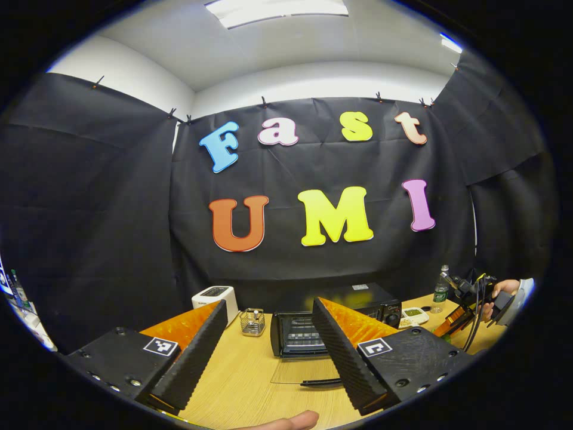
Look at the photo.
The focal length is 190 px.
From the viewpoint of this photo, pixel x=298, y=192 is 893 mm away.
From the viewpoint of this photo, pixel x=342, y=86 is 1069 mm away.
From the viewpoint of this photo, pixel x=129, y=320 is 508 mm away.
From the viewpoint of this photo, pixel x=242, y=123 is 999 mm away.
